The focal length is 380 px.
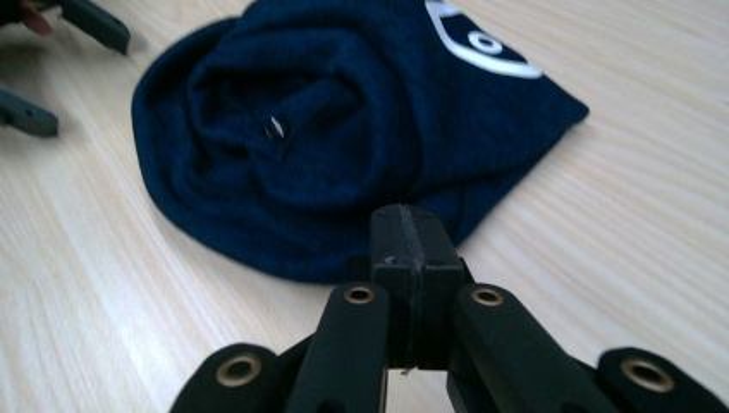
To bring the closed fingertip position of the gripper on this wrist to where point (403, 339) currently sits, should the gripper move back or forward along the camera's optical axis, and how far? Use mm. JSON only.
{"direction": "back", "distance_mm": 31}

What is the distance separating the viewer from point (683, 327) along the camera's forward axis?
15.3cm

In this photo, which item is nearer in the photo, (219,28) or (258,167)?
(258,167)

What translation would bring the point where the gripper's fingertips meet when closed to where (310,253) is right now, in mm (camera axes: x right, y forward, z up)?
(-33, 59, -15)

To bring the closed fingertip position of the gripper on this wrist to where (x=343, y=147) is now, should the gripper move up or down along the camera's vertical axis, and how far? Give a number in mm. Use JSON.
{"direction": "up", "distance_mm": 37}

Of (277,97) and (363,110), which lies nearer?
(363,110)

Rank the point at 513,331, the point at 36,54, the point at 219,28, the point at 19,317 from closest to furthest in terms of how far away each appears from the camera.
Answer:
the point at 513,331
the point at 19,317
the point at 219,28
the point at 36,54

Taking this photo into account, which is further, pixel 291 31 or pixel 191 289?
pixel 291 31

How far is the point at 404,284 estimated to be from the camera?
0.080 m

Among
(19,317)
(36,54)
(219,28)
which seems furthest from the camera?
(36,54)

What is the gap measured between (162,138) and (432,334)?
191mm

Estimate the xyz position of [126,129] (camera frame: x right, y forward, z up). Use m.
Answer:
(-0.146, 0.229, 0.047)

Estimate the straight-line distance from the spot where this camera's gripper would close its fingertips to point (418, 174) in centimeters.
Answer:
7.1

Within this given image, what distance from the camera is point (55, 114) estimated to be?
241mm

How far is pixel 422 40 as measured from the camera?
0.185 metres

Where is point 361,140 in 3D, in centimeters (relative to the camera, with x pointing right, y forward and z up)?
(-0.1, 18.7, 3.3)

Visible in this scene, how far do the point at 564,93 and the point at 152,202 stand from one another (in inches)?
9.19

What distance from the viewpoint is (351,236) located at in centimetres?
17.5

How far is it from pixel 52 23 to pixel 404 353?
1.226 feet

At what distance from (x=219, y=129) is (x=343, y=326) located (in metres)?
0.169

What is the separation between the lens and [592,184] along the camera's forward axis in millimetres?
190

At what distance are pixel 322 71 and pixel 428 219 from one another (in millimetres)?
123

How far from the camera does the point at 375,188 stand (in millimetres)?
170

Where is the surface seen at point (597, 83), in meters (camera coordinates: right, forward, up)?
(0.143, 0.227, 0.075)

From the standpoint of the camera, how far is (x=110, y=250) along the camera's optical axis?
0.186 meters

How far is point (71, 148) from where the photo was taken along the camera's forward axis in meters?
0.224

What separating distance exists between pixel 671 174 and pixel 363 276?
0.626ft
